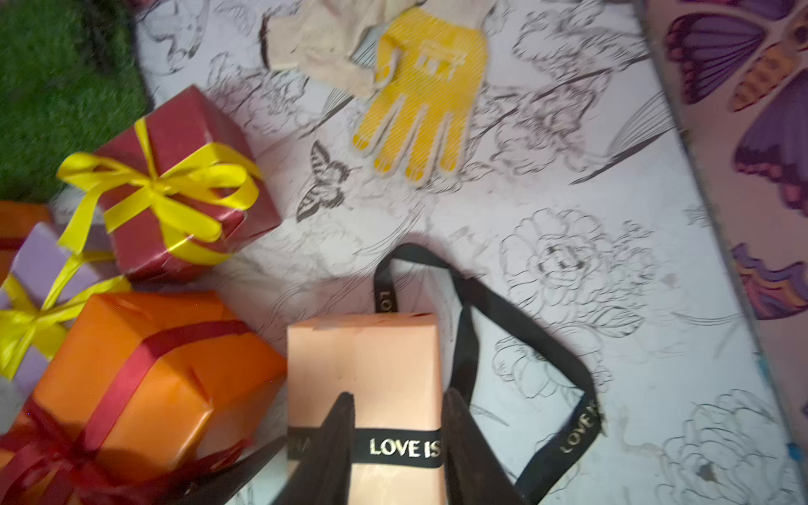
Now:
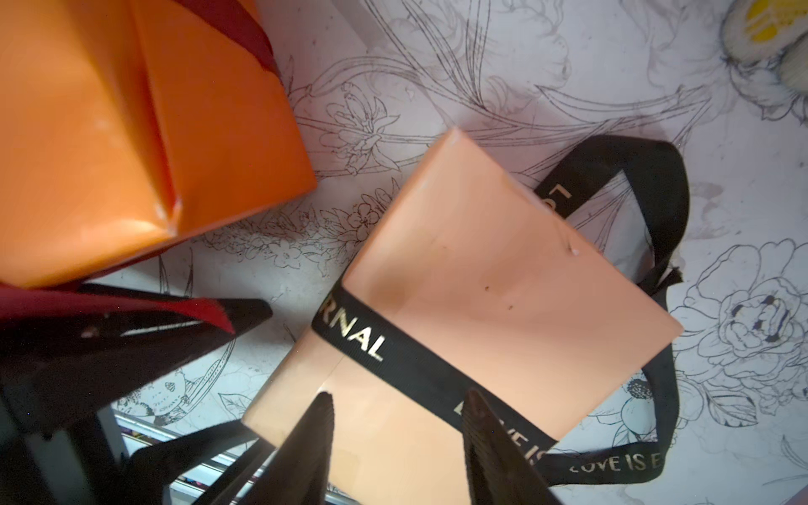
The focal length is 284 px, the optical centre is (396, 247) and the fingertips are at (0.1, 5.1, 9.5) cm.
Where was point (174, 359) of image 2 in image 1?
[227, 494]
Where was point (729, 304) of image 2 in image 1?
[534, 268]
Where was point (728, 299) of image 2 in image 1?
[529, 266]
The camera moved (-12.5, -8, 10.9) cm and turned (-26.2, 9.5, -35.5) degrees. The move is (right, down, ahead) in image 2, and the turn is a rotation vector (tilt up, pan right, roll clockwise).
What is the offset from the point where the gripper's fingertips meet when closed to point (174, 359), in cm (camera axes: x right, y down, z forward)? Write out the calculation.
Same point in image 1: (227, 494)
Lens distortion: small, but non-square pixels can throw off triangulation
Estimated depth ≈ 10.5 cm
Right of the camera ≈ -8.2 cm
Down from the camera ≈ 3.9 cm
From the fingertips = (right, down, depth) − fingertips = (-8.2, 3.9, 10.5) − (0.1, 5.1, 9.5) = (-8.3, -1.2, 1.0) cm
Between the fingers? no
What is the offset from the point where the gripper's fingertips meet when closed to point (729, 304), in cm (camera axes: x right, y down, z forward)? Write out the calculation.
Same point in image 1: (534, 268)
Lens distortion: small
Without the rotation = (534, 268) rotated by (26.2, -9.5, 35.5) degrees = (486, 206)
Shift in x = 486 − 729 = -243 px
Pixels from centre = 486 − 396 = 90 px
Depth = (focal length × move right − pixels from centre × move ahead) / shift = (284 × (-12.5) − 90 × 10.9) / (-243) = (-3550 − 981) / (-243) = -4531 / (-243) = 18.6 cm
Right of the camera ≈ 21.9 cm
Down from the camera ≈ 3.5 cm
From the fingertips = (right, down, depth) − fingertips = (21.9, 3.5, 18.6) − (0.1, 5.1, 9.5) = (21.8, -1.6, 9.1) cm
Between the fingers? no
